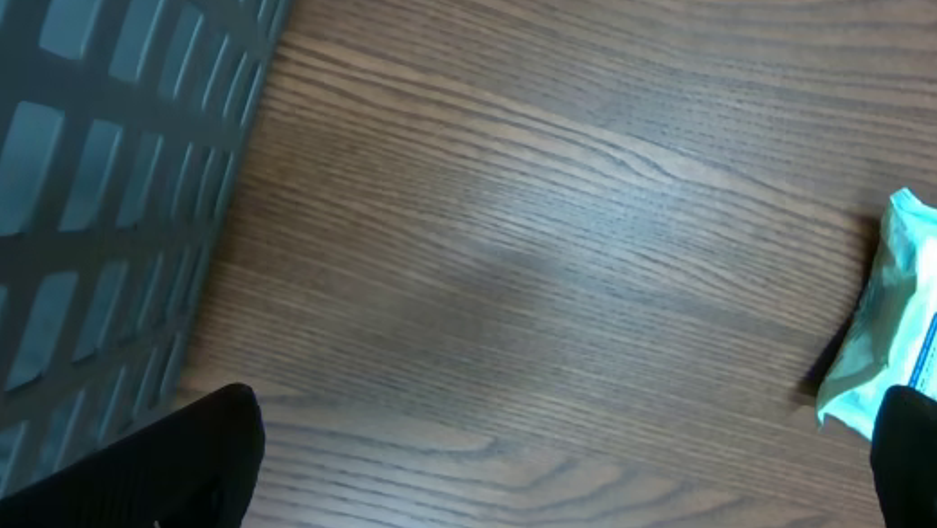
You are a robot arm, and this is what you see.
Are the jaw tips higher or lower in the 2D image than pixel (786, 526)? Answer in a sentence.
In the 2D image, the jaw tips appear higher than pixel (786, 526).
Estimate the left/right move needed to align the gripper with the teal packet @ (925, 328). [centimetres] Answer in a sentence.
Measured left/right from the fingertips, the teal packet @ (925, 328) sits 18 cm to the right.
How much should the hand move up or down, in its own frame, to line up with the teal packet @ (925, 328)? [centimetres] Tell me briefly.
Move 10 cm down.
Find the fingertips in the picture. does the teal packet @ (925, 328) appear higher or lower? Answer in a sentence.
In the picture, the teal packet @ (925, 328) appears higher than the fingertips.
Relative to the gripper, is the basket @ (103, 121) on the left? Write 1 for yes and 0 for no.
1
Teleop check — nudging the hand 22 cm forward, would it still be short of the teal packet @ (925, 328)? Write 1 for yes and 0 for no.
0
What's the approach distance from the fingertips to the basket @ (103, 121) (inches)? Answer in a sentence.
Along the tool axis, the basket @ (103, 121) sits beyond the tool tip by 2 in.
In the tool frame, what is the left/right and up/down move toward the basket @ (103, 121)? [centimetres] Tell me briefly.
Shift 10 cm to the left and 3 cm up.
